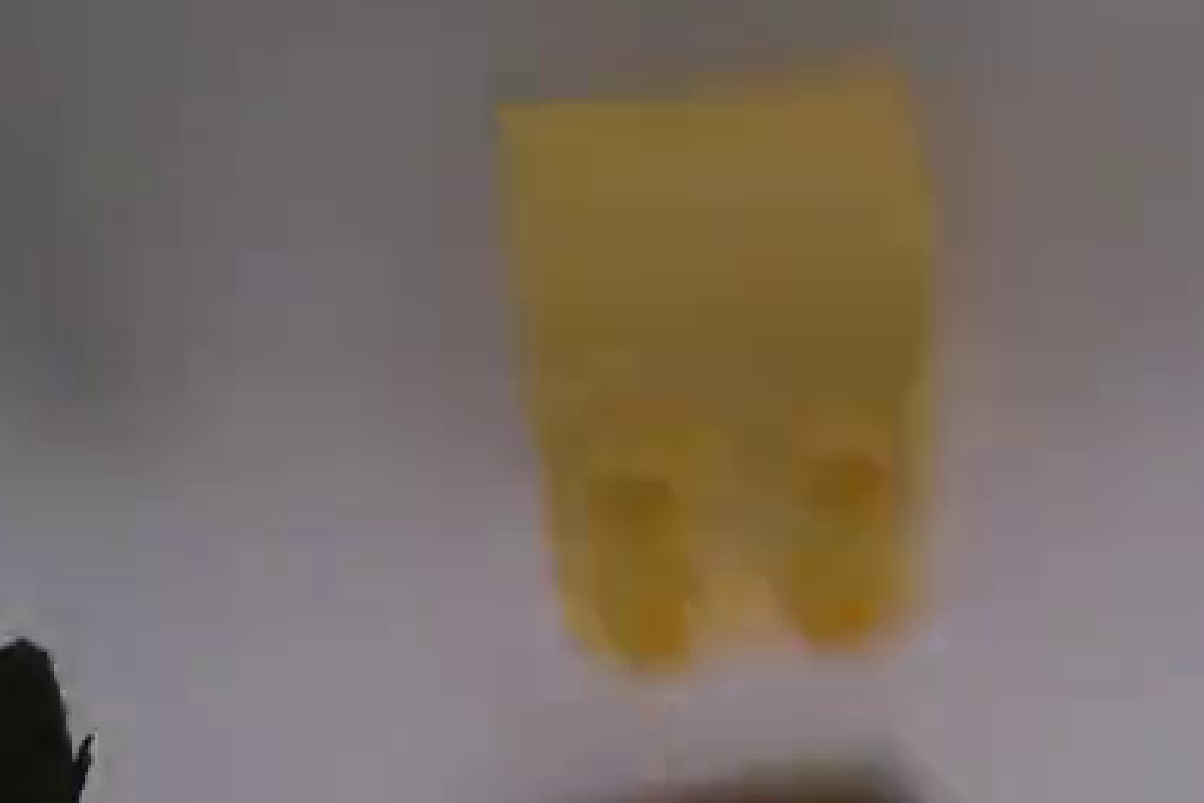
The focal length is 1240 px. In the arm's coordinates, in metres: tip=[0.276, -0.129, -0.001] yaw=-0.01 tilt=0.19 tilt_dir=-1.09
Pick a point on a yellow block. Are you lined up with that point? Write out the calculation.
Yellow block: at (720, 344)
Going straight down, the gripper lands at: (642, 432)
Error right in the picture ≈ 0.006 m
Error up in the picture ≈ 0.017 m
Picture right, in the arm's axes = (cos(yaw), sin(yaw)) = (cos(-0.01), sin(-0.01)) = (1.000, -0.010)
Picture up, in the arm's axes = (-sin(yaw), cos(yaw)) = (0.010, 1.000)
Move = error right · picture right + error up · picture up = 0.006 · (1.000, -0.010) + 0.017 · (0.010, 1.000) = (0.006, 0.017) m
Target = tip + move = (0.276, -0.129) + (0.006, 0.017) = (0.282, -0.112) m
Distance to move = √(0.006² + 0.017²) = 0.018 m
Lined up (within 0.02 m)? 0.018 < 0.02, so yes
